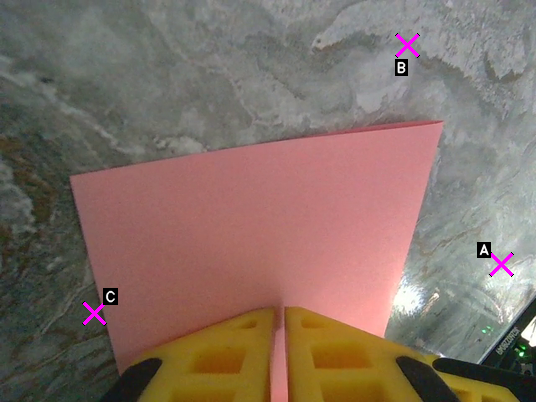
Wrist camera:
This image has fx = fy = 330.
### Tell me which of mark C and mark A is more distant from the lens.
Mark A.

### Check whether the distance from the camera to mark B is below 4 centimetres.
No.

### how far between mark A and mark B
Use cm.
20.6 centimetres.

